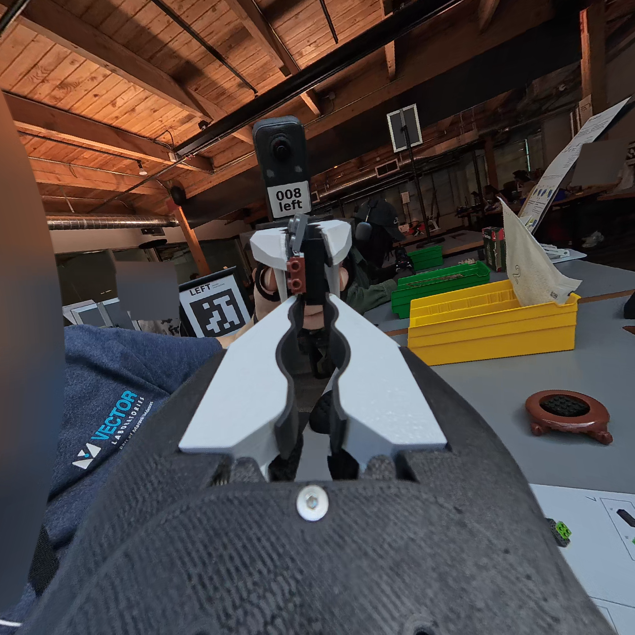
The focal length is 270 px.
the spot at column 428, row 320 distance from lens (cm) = 73.3
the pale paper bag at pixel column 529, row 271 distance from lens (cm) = 51.1
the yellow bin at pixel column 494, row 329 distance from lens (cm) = 50.7
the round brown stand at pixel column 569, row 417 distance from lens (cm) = 32.2
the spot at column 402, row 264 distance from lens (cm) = 126.8
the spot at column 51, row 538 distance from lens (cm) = 26.3
